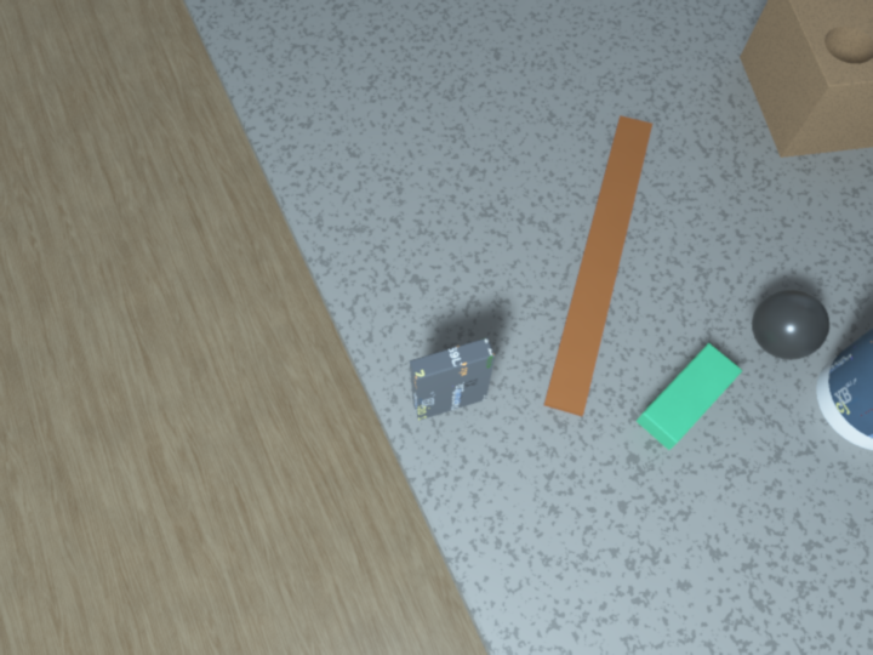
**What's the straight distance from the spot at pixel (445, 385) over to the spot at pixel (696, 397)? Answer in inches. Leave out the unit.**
6.0

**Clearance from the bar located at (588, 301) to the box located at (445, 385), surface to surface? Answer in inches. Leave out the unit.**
1.4

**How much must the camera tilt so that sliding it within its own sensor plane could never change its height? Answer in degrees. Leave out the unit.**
25

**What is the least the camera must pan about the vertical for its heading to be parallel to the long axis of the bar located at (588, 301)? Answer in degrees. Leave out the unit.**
17

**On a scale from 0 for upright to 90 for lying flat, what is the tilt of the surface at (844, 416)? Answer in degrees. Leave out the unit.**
1

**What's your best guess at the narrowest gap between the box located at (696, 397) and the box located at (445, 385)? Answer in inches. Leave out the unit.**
3.6

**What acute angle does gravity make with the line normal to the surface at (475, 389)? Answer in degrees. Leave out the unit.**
90

